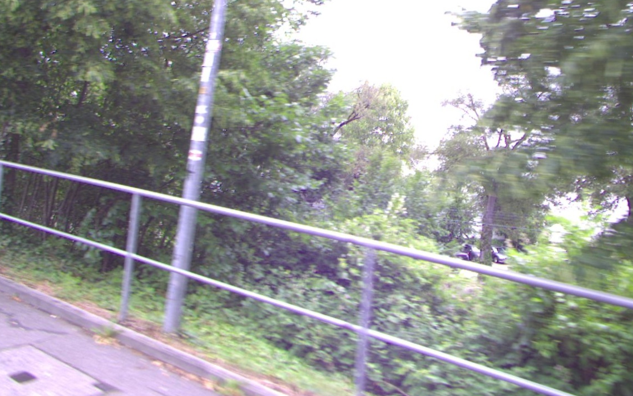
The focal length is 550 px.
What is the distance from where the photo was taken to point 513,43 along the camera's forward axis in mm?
3004

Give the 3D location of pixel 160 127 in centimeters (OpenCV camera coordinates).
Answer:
(-186, -83, 680)

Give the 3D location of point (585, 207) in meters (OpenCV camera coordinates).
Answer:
(3.08, 0.11, 6.01)

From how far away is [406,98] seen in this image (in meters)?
50.8

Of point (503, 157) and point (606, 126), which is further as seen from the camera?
point (606, 126)

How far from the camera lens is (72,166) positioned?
6.23m

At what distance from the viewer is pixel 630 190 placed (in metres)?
2.81

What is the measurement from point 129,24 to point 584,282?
17.5 feet

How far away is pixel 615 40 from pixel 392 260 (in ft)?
17.1

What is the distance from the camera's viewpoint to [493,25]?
11.4 ft

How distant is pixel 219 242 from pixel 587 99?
19.5 ft

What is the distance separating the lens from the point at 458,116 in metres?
35.1

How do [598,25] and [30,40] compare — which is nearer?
[598,25]

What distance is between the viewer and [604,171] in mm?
3004

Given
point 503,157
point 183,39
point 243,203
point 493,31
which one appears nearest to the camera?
point 503,157

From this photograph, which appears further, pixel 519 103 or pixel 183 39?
pixel 183 39

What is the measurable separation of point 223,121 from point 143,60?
0.98 meters

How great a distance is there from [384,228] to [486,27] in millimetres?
5157

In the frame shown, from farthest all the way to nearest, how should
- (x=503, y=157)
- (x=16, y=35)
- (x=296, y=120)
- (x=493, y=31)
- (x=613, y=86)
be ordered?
(x=296, y=120)
(x=16, y=35)
(x=493, y=31)
(x=503, y=157)
(x=613, y=86)

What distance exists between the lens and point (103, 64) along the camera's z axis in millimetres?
4815

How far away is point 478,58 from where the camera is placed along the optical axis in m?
4.18

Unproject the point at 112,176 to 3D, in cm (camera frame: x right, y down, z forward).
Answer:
(-289, -31, 818)

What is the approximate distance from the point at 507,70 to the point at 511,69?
4 centimetres
